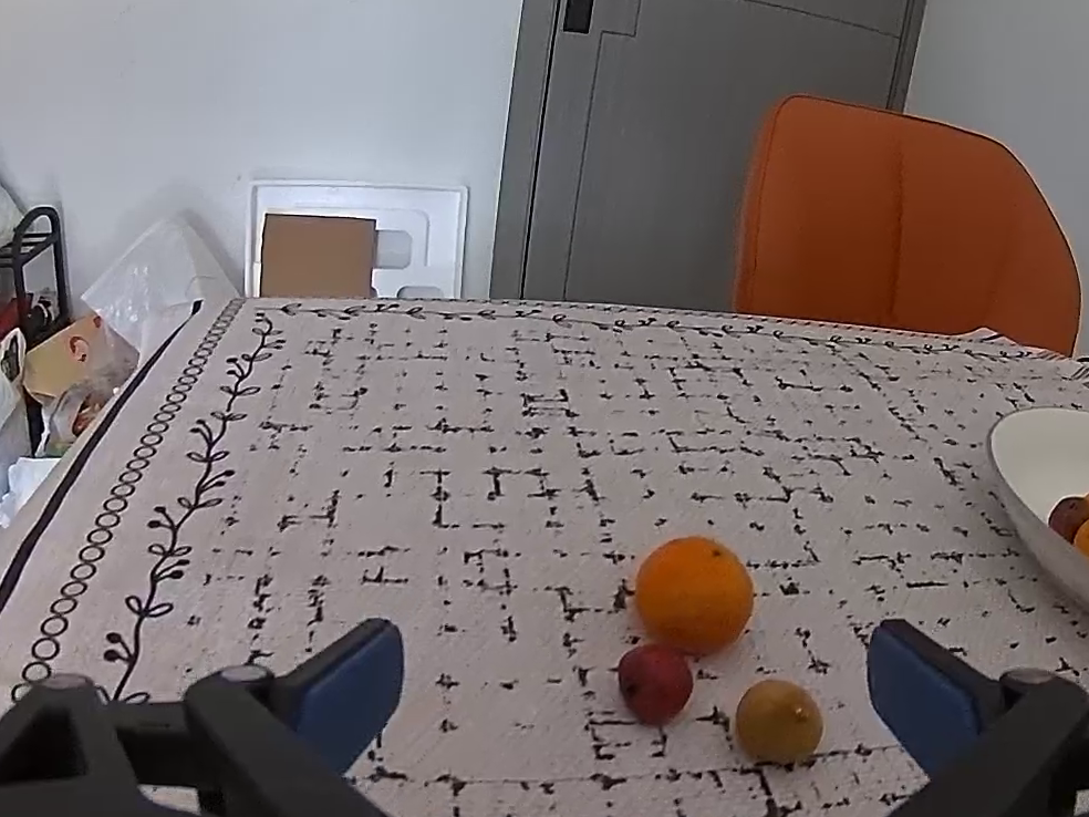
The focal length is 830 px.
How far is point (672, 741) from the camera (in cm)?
24.0
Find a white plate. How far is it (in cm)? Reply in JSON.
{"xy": [1050, 457], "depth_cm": 41.6}
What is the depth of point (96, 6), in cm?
124.7
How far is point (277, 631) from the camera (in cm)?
24.7
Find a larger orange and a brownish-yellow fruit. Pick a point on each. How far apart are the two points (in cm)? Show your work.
Larger orange: at (694, 592), depth ≈ 27.1 cm
Brownish-yellow fruit: at (774, 717), depth ≈ 23.3 cm
Offset in the image plane ≈ 3.8 cm
Depth offset = 27.1 − 23.3 = 3.8 cm
Straight-line distance = √(offset in the image plane² + depth offset²) = √(3.8² + 3.8²) = 5.4 cm
